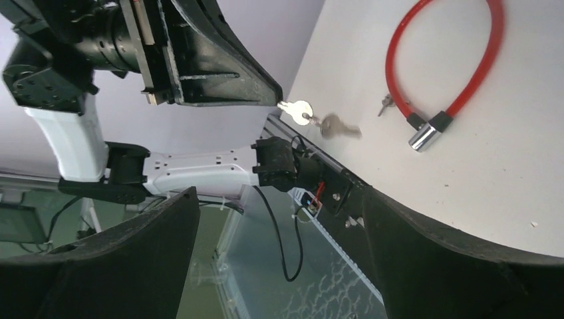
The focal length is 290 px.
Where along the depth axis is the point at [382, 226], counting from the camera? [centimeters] Roughly 11.9 centimeters
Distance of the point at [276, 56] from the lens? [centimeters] Roughly 77.8 centimeters
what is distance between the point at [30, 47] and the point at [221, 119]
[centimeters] Roughly 53.6 centimeters
